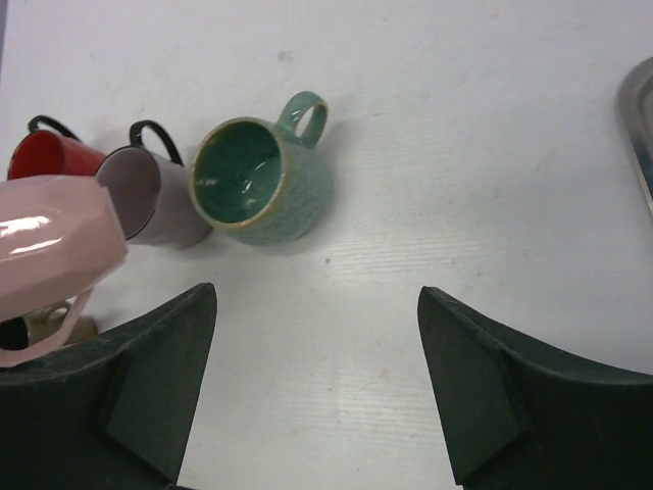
Before grasping the red mug at (49, 159), should you move the gripper right?
Nope
what's the side-to-side gap from the fingers to the speckled teal-green stoneware mug at (260, 185)
I need it in mm. A rough figure will do. Just the number. Use signs: + is right.
-60
Compute the distance along the gripper's forward axis from the finger tips to the speckled teal-green stoneware mug at (260, 185). I need it in mm. A rough figure will do. Just the number.
221
